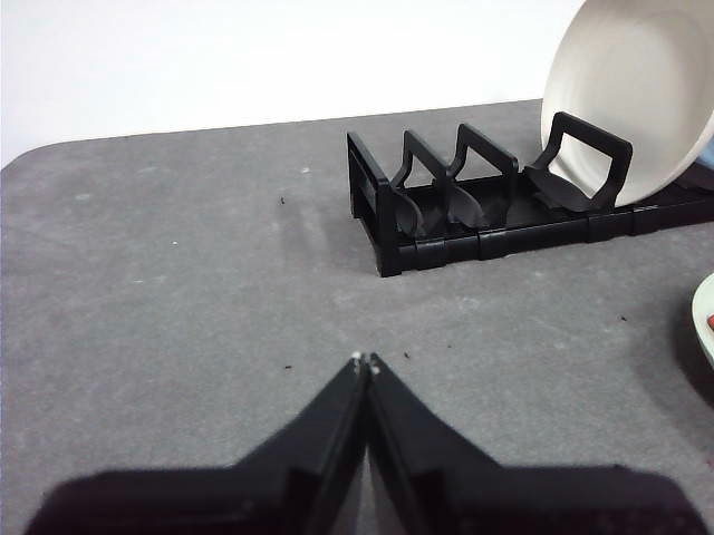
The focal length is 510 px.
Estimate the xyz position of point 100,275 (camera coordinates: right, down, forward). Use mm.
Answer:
(-208, 6, 401)

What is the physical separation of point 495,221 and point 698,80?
172 millimetres

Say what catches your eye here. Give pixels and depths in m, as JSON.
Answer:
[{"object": "plate rack", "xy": [469, 217], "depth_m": 0.408}, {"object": "white plate", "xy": [636, 101], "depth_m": 0.424}]

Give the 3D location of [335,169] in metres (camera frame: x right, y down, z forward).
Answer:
(-0.034, -0.111, 0.571)

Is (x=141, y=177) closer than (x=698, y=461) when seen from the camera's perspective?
No

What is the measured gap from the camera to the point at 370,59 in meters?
0.716

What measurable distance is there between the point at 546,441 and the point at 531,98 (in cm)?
65.9

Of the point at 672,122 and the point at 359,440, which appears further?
the point at 672,122

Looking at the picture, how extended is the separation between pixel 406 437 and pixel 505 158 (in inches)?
12.71

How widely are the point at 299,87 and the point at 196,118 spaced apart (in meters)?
0.151

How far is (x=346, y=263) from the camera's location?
403mm

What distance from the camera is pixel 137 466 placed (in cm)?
25.2

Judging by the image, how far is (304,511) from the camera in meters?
0.064

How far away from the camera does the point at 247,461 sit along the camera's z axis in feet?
0.265

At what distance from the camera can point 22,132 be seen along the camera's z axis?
68.4 cm

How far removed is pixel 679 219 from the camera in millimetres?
429

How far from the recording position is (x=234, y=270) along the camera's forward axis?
0.401m
